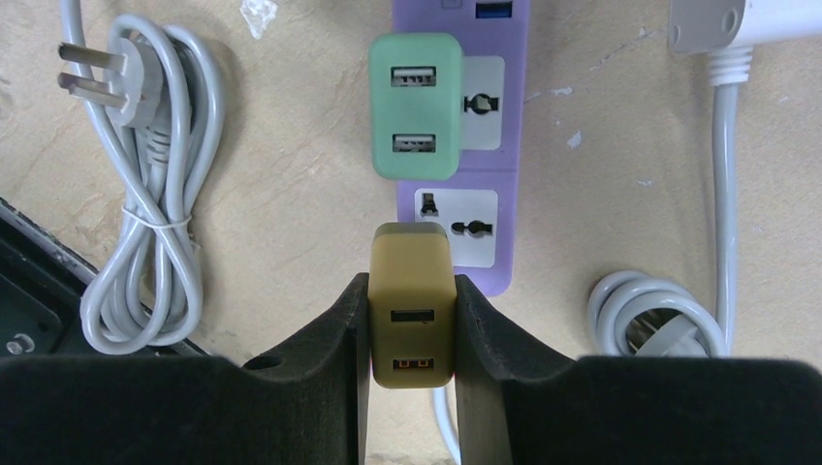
Compute the position of the purple power strip relative to the camera in inches. Axis convention: x right, y down, z forward.
1.0, -2.8, 5.8
where is the green adapter relative to the camera? answer as x, y, z in inches, using x right, y down, z forward.
0.0, -1.9, 4.4
Give the 3D coordinates of the yellow plug relative to the camera origin, in inches, with the axis convention x right, y down, z forward.
-0.1, 0.5, 4.6
